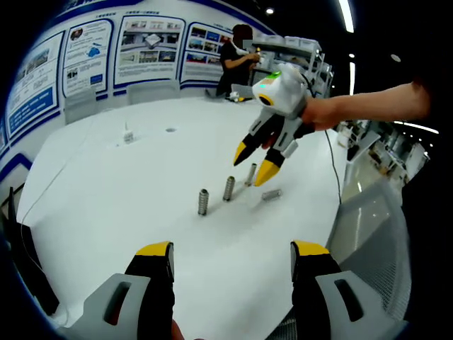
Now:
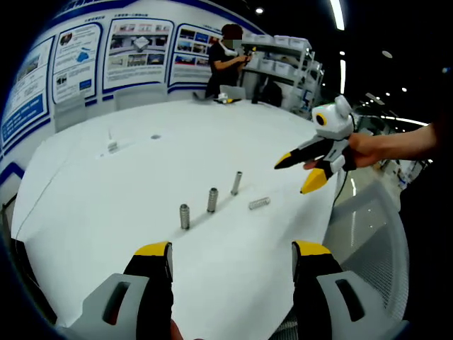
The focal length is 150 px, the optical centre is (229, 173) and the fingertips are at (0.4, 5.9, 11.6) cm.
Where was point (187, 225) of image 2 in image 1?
[204, 211]
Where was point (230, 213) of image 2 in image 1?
[245, 202]
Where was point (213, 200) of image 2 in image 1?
[230, 188]
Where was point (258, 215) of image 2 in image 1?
[270, 206]
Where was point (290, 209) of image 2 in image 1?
[301, 202]
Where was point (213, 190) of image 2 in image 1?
[231, 178]
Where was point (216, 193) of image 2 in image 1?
[233, 182]
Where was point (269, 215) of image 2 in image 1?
[281, 207]
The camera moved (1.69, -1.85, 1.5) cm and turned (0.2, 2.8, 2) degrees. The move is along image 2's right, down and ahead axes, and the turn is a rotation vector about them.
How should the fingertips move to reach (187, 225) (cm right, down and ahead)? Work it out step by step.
Match in image 1: (204, 211)
Lens distortion: too large to triangulate
Estimated depth ≈ 23.5 cm
Right of the camera ≈ -7.1 cm
Down from the camera ≈ 8.8 cm
Offset = (right, down, depth) - fingertips = (-7.1, 8.8, 23.5) - (0.4, 5.9, 11.6) = (-7.5, 2.9, 11.9) cm
Between the fingers? no
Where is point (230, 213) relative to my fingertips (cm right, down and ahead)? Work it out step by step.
Match in image 1: (245, 202)
Lens distortion: small
Corrected for the turn = (245, 202) rotated by (-0.2, -2.8, -2) degrees = (239, 202)
Disparity in y = 202 - 213 = -11 px
Pixels from centre = 202 - 173 = 29 px
Depth = (focal length * move down - pixels from centre * move ahead) / disparity = (150 * (-1.85) - 29 * 1.5) / (-11) = (-277.5 - 43.5) / (-11) = -321 / (-11) = 29.2 cm
Right of the camera ≈ 0.1 cm
Down from the camera ≈ 8.1 cm
Offset = (right, down, depth) - fingertips = (0.1, 8.1, 29.2) - (0.4, 5.9, 11.6) = (-0.3, 2.2, 17.6) cm
Between the fingers? no
